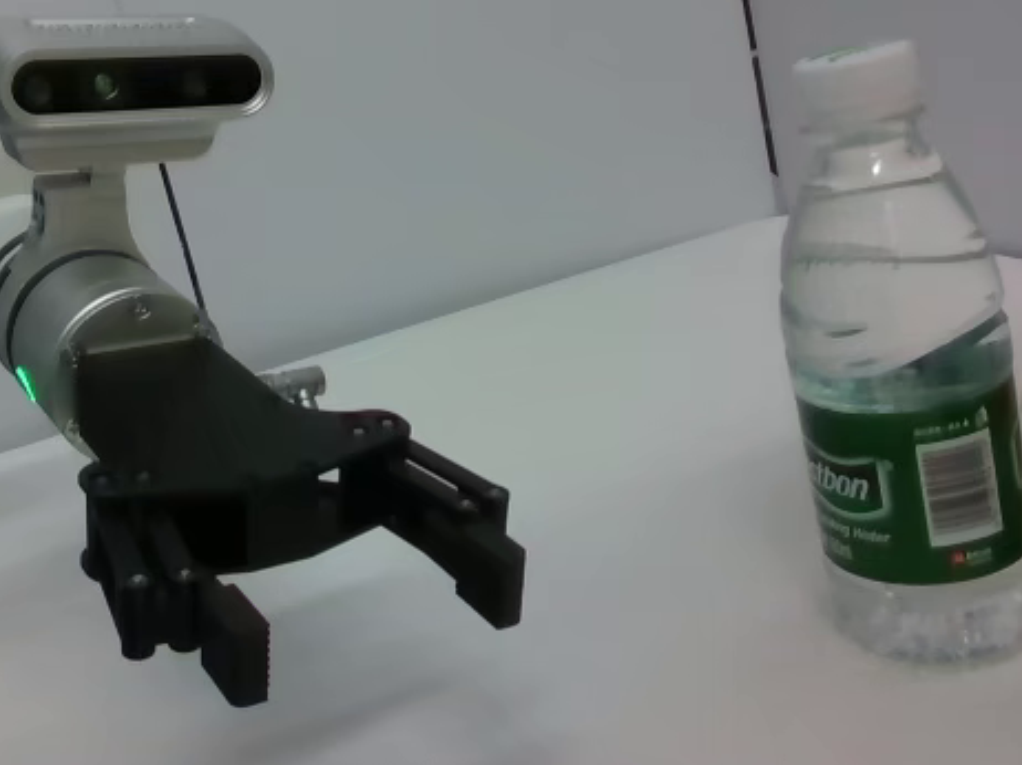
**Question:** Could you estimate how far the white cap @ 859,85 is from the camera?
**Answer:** 36 cm

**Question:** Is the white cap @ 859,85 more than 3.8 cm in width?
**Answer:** no

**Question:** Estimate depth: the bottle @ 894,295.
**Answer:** 36 cm

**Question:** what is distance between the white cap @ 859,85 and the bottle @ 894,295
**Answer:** 6 cm

